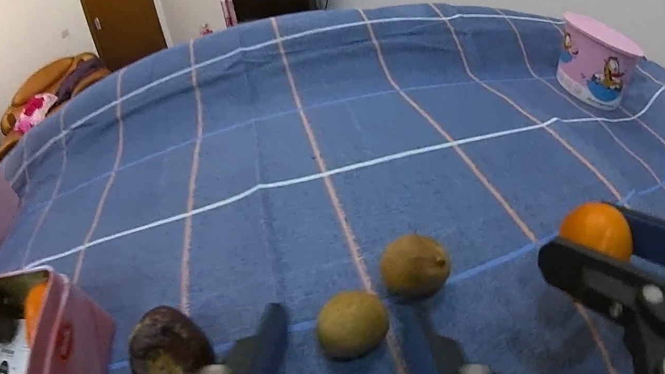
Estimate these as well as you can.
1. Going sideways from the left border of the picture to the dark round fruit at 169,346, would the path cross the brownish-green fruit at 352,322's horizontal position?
no
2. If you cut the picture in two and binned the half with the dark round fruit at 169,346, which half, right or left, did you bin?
left
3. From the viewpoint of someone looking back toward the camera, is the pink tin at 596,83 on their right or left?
left
